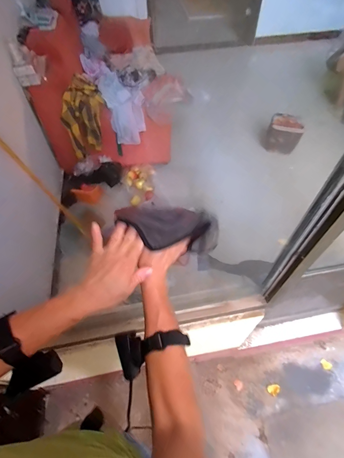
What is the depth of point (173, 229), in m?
0.410
